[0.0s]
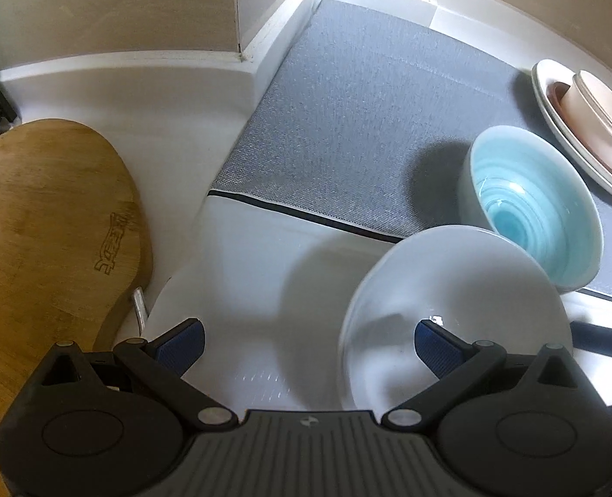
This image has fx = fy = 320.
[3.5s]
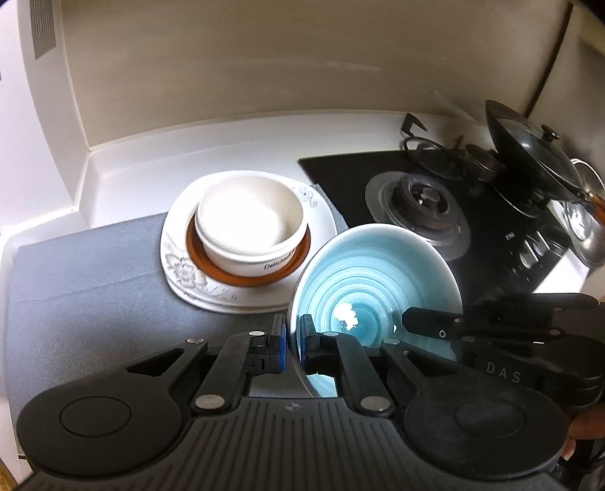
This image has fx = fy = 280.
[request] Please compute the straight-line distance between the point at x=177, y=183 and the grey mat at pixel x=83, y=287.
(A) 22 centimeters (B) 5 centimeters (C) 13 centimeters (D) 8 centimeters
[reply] (A)
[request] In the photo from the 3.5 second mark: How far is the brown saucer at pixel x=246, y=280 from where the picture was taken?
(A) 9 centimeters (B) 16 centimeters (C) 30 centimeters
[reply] (C)
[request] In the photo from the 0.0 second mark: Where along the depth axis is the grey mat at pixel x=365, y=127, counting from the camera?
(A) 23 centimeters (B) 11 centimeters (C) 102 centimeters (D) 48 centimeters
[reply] (A)
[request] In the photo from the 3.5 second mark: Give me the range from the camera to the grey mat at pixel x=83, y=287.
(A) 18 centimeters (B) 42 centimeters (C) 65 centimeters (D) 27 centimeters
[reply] (D)
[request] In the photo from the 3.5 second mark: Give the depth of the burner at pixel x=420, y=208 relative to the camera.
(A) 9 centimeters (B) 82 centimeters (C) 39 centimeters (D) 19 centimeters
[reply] (C)
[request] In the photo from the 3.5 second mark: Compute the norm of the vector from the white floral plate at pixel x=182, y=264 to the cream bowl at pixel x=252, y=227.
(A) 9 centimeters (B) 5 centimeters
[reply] (A)
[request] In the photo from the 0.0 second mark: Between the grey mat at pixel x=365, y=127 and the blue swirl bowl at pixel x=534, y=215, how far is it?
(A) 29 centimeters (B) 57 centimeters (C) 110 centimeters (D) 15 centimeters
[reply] (D)
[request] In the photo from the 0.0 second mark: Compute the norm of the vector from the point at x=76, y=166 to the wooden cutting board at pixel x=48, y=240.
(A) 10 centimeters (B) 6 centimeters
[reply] (B)
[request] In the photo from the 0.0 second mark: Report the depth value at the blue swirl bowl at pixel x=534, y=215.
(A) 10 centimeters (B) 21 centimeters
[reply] (B)
